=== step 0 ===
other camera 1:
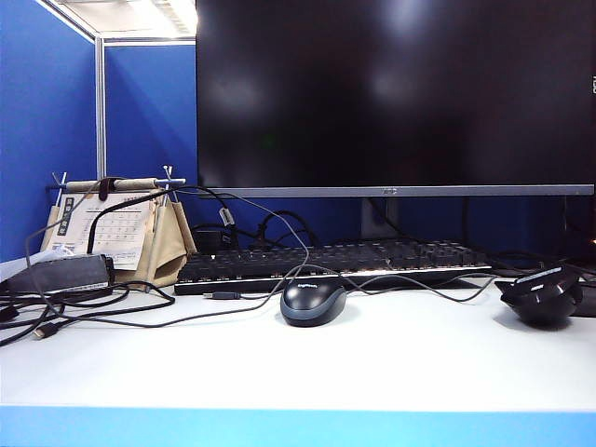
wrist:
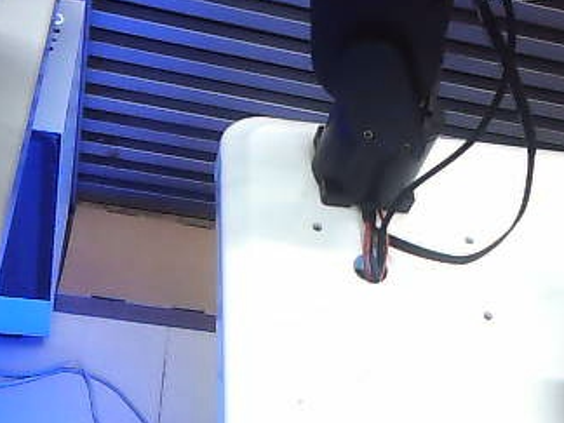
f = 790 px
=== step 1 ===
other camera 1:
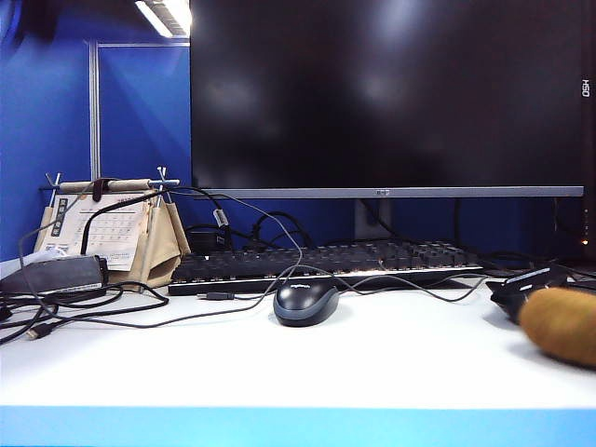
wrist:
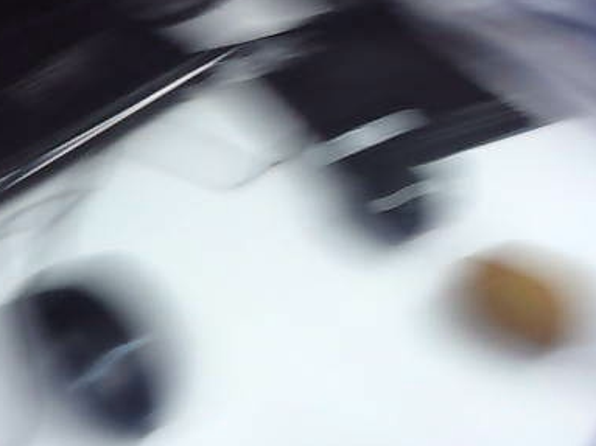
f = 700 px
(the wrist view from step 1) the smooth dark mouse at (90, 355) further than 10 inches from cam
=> yes
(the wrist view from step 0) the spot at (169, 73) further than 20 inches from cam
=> yes
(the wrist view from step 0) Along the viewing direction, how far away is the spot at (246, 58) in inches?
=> 42.6 inches
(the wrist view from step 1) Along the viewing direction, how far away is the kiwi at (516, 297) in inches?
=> 16.4 inches
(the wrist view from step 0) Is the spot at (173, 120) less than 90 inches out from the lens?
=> yes
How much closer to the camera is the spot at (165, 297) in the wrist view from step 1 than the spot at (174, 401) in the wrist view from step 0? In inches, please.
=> 31.2 inches
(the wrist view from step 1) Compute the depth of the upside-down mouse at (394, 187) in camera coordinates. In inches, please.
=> 17.9 inches
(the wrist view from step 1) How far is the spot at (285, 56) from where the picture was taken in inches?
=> 24.8 inches
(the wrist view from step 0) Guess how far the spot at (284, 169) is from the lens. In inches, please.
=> 18.5 inches
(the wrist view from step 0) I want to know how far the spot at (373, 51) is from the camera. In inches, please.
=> 13.6 inches
